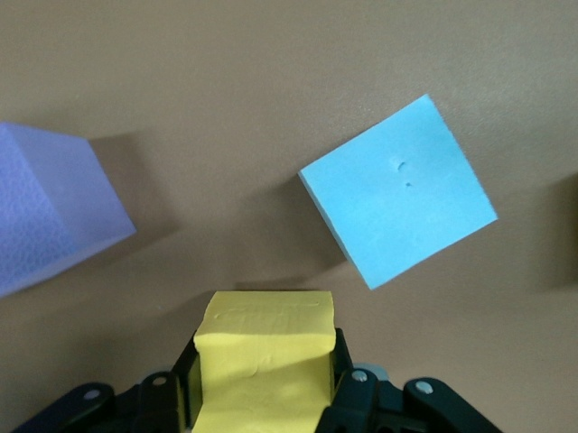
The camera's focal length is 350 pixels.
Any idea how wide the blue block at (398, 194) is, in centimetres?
6.1 cm
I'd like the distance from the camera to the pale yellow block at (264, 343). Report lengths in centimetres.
Somewhere near 13.3 cm.
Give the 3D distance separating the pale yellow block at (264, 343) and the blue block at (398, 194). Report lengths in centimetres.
That's roughly 7.9 cm.
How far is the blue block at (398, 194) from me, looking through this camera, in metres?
It's roughly 0.142 m from the lens.
